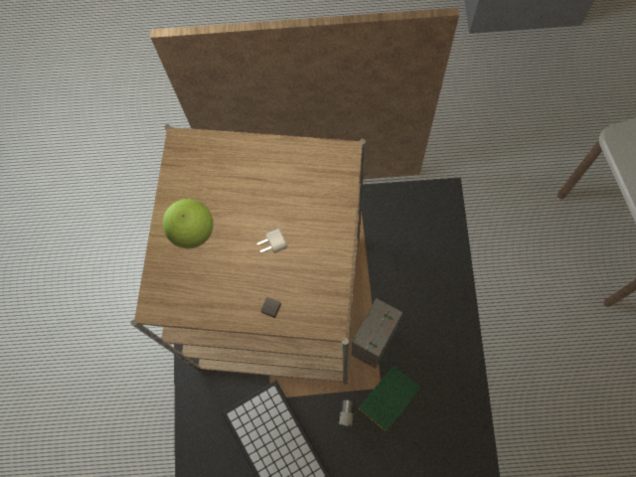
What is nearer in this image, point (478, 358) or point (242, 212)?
point (242, 212)

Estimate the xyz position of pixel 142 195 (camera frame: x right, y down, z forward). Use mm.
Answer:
(-587, -145, 2518)

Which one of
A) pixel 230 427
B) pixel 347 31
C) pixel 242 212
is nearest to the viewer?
pixel 242 212

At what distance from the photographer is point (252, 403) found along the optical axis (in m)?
1.544

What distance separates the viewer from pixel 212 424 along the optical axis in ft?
5.081

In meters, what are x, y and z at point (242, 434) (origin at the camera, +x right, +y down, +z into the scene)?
(-0.152, 0.399, 1.524)

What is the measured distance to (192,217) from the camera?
1.069 metres

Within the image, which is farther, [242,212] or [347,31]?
[347,31]

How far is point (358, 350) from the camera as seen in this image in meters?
1.467

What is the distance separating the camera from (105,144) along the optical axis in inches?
101.51

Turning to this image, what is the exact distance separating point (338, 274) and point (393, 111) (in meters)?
1.039

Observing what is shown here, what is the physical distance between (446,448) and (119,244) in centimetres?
137.8

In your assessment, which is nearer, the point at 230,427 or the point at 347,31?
the point at 230,427

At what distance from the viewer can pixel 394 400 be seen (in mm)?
1517

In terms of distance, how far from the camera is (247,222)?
1134 millimetres

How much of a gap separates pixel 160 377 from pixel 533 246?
1.255 m

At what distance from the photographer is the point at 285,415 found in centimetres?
153.2

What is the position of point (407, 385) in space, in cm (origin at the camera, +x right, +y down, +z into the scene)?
(18.3, 29.9, 152.5)

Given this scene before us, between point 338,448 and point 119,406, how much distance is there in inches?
40.34

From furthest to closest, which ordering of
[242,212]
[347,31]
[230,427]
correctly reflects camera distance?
[347,31], [230,427], [242,212]

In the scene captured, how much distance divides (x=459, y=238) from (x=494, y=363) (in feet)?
2.626

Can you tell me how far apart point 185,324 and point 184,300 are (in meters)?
0.036

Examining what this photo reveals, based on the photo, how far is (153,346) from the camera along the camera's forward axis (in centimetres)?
236.4
